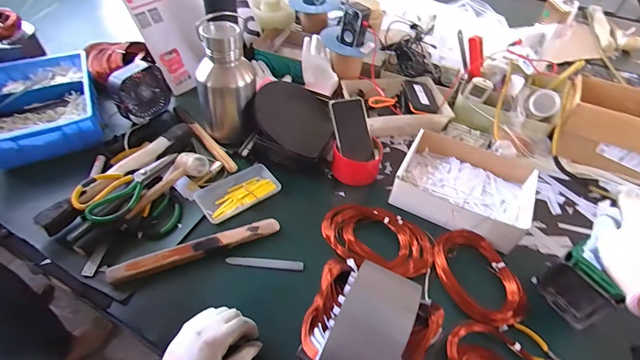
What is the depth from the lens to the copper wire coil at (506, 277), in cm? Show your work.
Opposite edges: (442, 234), (512, 324)
Physical size across the view ≈ 19.6 cm
Size in the image = sqrt((512 - 442)^2 + (324 - 234)^2) = 114 px
Focal length ≈ 350 px
Depth = focal length * physical size / size in the image = 350 * 19.6 / 114 = 60.2 cm
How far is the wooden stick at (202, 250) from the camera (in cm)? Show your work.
Opposite edges: (105, 279), (277, 221)
Physical size across the view ≈ 30.9 cm
Size in the image = sqrt((277 - 105)^2 + (279 - 221)^2) = 182 px
Depth = focal length * physical size / size in the image = 350 * 30.9 / 182 = 59.4 cm
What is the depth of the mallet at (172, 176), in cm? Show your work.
Opposite edges: (125, 215), (209, 165)
Physical size across the view ≈ 18.6 cm
Size in the image = sqrt((209 - 125)^2 + (215 - 165)^2) = 98 px
Depth = focal length * physical size / size in the image = 350 * 18.6 / 98 = 66.4 cm
